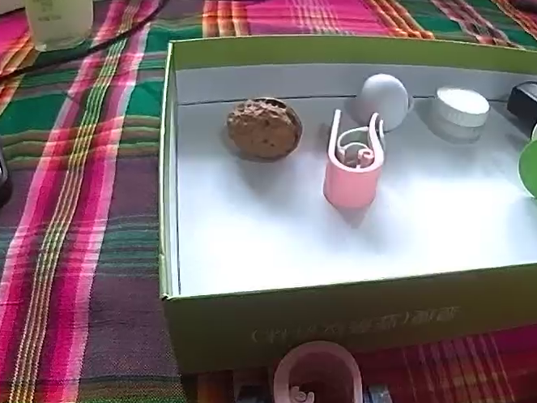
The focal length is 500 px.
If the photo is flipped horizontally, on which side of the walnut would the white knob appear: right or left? left
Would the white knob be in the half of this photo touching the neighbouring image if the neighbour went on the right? yes
